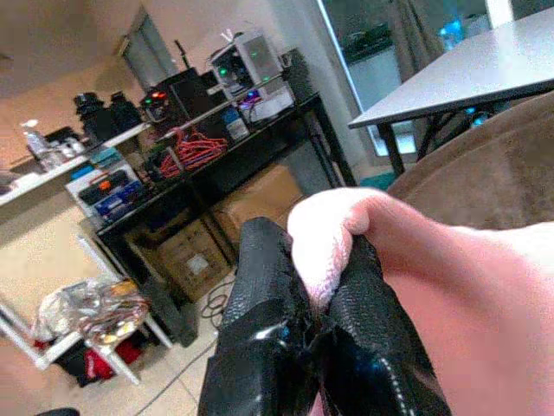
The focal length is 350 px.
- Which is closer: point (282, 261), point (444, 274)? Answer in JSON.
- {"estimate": "point (282, 261)"}
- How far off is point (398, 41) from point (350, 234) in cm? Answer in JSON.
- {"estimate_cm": 169.7}
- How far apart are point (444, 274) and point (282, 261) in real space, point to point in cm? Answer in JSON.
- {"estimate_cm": 6.2}
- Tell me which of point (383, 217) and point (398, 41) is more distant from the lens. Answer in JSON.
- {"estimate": "point (398, 41)"}
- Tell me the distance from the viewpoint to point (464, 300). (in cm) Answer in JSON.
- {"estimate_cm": 10.7}
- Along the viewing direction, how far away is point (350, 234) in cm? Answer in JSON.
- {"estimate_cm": 7.5}
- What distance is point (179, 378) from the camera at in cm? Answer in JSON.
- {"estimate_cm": 140.6}
